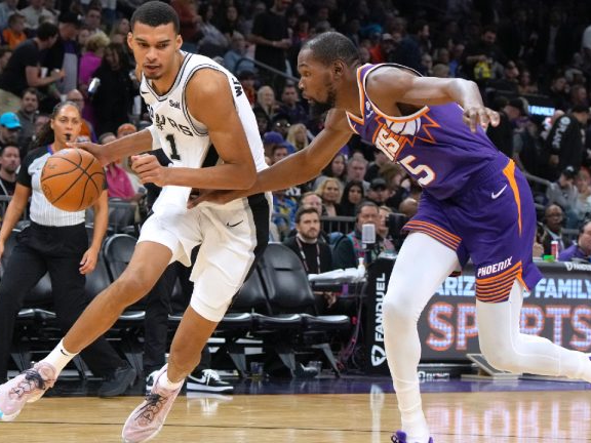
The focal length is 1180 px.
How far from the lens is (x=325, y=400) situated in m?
8.39

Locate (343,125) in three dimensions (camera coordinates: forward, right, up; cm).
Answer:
(572, 23, 46)

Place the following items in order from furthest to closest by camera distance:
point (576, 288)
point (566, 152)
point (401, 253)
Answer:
1. point (566, 152)
2. point (576, 288)
3. point (401, 253)

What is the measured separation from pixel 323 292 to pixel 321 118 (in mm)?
5190

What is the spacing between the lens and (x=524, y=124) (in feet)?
58.8

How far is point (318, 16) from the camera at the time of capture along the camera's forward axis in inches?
756

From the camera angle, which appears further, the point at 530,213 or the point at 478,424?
the point at 478,424

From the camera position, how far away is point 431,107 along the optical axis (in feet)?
17.3

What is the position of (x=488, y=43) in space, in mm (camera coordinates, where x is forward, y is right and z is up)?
(21056, 3439, 3165)

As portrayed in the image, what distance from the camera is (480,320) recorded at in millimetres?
5389

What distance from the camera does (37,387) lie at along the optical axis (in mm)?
5347

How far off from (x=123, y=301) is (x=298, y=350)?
568cm

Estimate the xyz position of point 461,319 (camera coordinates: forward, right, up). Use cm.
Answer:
(1072, 150, -89)

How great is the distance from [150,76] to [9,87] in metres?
8.34

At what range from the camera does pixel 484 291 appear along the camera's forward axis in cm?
531

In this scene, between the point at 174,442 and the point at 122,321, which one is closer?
the point at 174,442

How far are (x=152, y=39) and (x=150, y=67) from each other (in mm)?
127

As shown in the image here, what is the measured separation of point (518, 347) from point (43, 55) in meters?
9.71

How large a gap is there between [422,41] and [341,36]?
15.4 metres

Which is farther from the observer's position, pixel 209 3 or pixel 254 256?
pixel 209 3

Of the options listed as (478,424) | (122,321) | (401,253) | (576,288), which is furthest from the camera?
(576,288)

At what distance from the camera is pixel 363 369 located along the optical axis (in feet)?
34.8

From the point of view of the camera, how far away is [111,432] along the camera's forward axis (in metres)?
6.23
